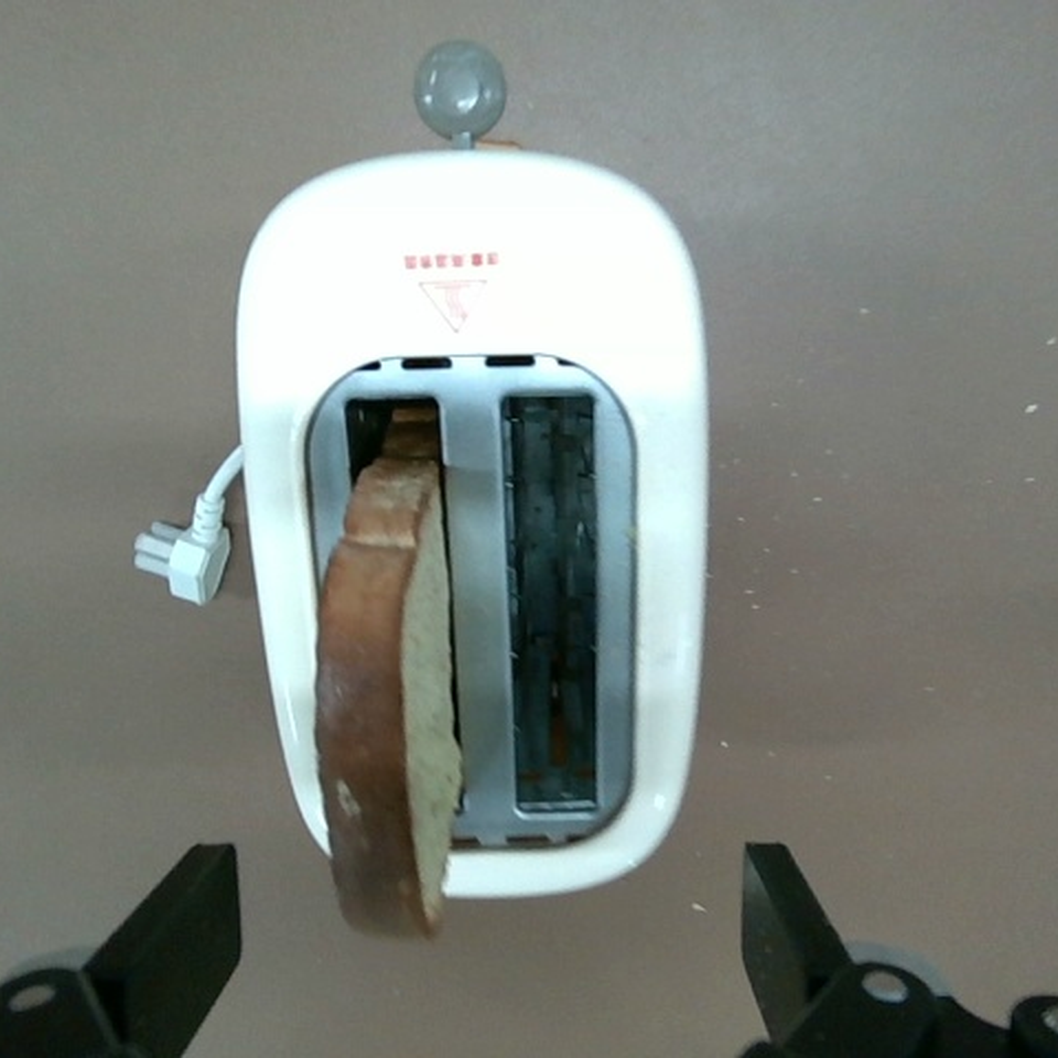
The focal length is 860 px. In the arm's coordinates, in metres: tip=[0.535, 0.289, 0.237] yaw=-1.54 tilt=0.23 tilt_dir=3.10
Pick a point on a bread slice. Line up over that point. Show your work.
Bread slice: at (391, 759)
Spot straight below the gripper: (516, 656)
Gap right in the image ~ -0.020 m
Gap up in the image ~ 0.017 m, after correcting for the viewing angle (in raw pixels, the point is below the landing spot)
Image right, in the arm's axes = (cos(yaw), sin(yaw)) = (cos(-1.54), sin(-1.54)) = (0.031, -1.000)
Image up, in the arm's axes = (-sin(yaw), cos(yaw)) = (1.000, 0.031)
Move = gap right * image right + gap up * image up = -0.020 * (0.031, -1.000) + 0.017 * (1.000, 0.031) = (0.016, 0.021) m
New position = tip + move = (0.535, 0.289) + (0.016, 0.021) = (0.551, 0.310) m
Length of the move = sqrt(0.016**2 + 0.021**2) = 0.026 m
Lined up before moving (within 0.02 m)? 0.026 >= 0.02, so no
